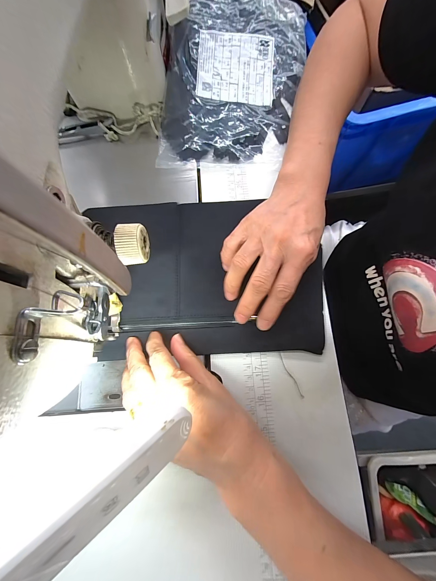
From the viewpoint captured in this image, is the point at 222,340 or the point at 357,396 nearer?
the point at 222,340

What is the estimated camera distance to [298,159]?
0.731 ft

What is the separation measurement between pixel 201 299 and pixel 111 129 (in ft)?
0.758

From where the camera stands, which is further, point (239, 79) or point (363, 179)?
point (363, 179)

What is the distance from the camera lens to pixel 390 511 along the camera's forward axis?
26.71 inches

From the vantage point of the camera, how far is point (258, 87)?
0.930ft

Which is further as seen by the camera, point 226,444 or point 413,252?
point 413,252

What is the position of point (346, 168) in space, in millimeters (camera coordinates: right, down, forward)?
(261, -246, 479)

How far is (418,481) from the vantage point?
0.688 meters

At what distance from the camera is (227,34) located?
282 millimetres

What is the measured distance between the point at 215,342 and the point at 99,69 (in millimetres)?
298

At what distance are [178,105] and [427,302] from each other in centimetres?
31.5

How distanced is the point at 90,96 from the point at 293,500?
1.361ft

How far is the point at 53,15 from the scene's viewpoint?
11.89 inches

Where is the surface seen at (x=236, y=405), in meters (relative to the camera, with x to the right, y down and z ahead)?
(0.014, 0.085, 0.173)

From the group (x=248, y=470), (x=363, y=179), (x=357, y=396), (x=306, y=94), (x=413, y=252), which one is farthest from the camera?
(x=363, y=179)

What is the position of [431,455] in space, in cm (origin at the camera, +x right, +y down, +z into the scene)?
(62.6, 48.5, 69.2)

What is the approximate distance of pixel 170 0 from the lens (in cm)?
24.1

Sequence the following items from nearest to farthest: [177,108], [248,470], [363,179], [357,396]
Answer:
[248,470]
[177,108]
[357,396]
[363,179]

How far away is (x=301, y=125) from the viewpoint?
0.231 metres

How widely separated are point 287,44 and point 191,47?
0.397 ft

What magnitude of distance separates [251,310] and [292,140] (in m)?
0.174

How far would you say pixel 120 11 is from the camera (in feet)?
0.659
